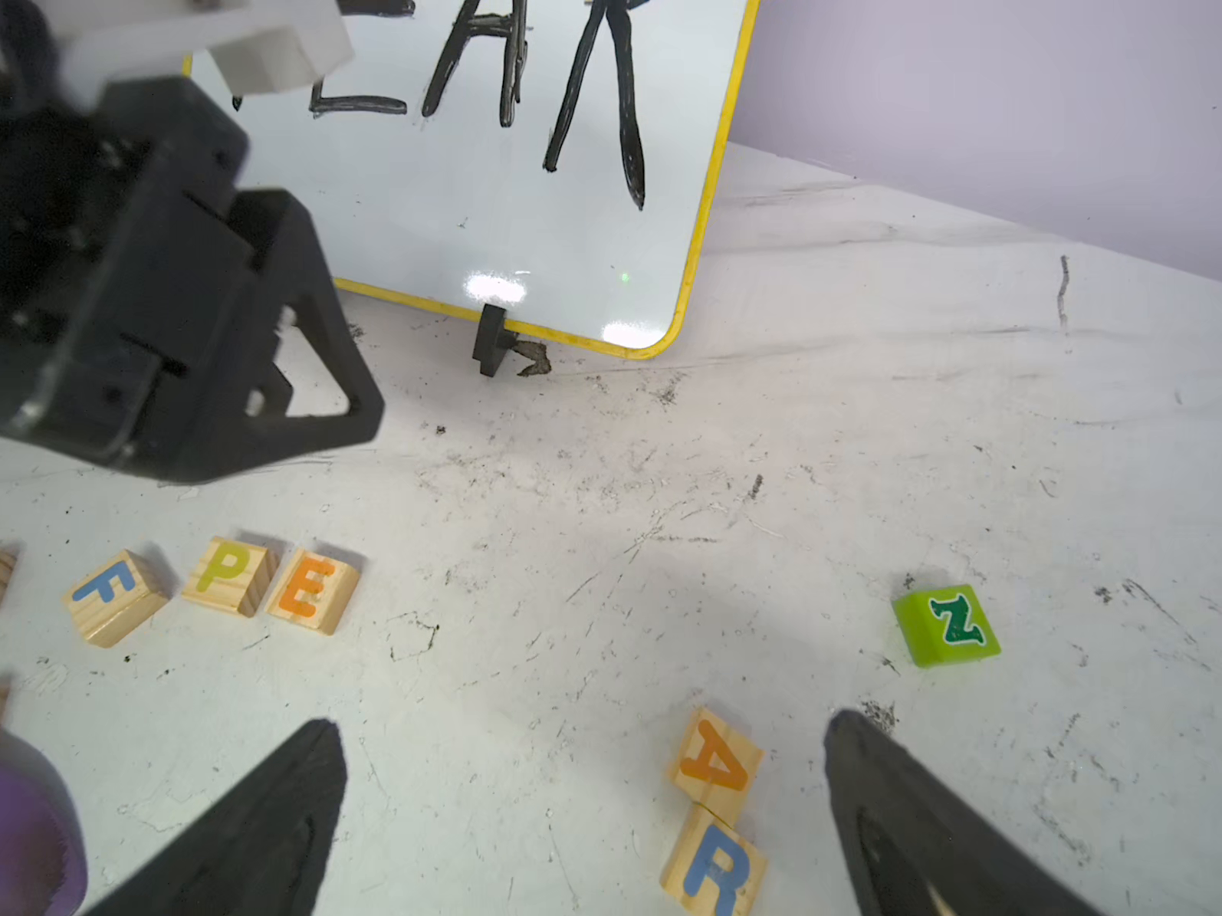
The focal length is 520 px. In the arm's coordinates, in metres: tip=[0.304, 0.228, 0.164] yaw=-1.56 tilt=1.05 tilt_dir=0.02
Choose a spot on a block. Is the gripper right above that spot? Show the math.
Block: pixel (716, 867)
Going straight down, the gripper lands at: (580, 786)
Offset right in the image ≈ 0.051 m
Offset up in the image ≈ -0.024 m
Image right, in the arm's axes = (cos(yaw), sin(yaw)) = (cos(-1.56), sin(-1.56)) = (0.011, -1.000)
Image up, in the arm's axes = (-sin(yaw), cos(yaw)) = (1.000, 0.011)
Move = offset right × image right + offset up × image up = 0.051 × (0.011, -1.000) + (-0.024) × (1.000, 0.011) = (-0.023, -0.051) m
Target = tip + move = (0.304, 0.228) + (-0.023, -0.051) = (0.281, 0.177) m
Distance to move = √((-0.023)² + (-0.051)²) = 0.056 m
Lined up (within 0.02 m)? 0.056 ≥ 0.02, so no
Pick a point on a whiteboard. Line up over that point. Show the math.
Whiteboard: pixel (450, 228)
Going straight down, the gripper lands at: (580, 786)
Offset right in the image ≈ -0.080 m
Offset up in the image ≈ 0.262 m
Image right, in the arm's axes = (cos(yaw), sin(yaw)) = (cos(-1.56), sin(-1.56)) = (0.011, -1.000)
Image up, in the arm's axes = (-sin(yaw), cos(yaw)) = (1.000, 0.011)
Move = offset right × image right + offset up × image up = -0.080 × (0.011, -1.000) + 0.262 × (1.000, 0.011) = (0.261, 0.083) m
Target = tip + move = (0.304, 0.228) + (0.261, 0.083) = (0.565, 0.311) m
Distance to move = √(0.261² + 0.083²) = 0.274 m
Already lined up (within 0.02 m)? 0.274 ≥ 0.02, so no
